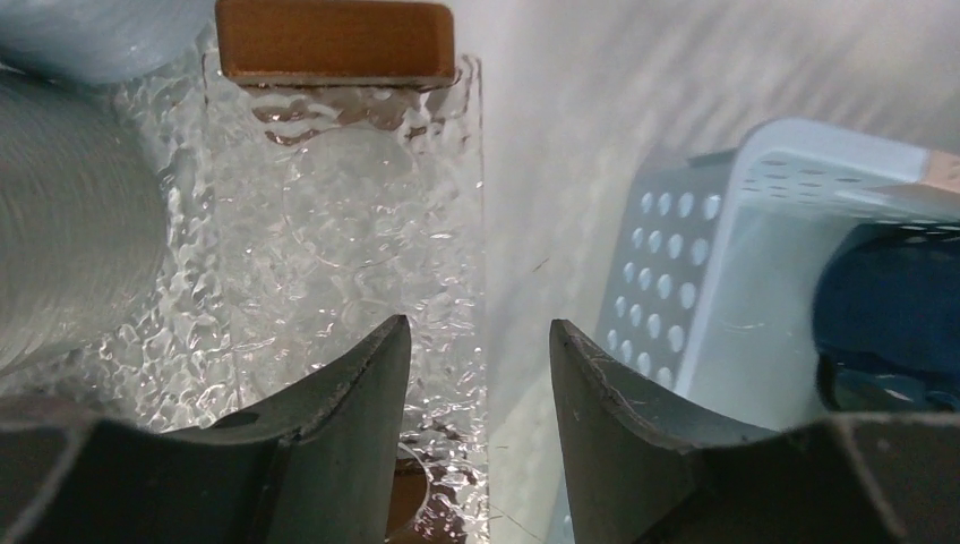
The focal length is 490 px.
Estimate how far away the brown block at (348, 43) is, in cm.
11.9
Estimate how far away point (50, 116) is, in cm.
14.6
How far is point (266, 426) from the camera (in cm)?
7.2
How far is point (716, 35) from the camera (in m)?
0.217
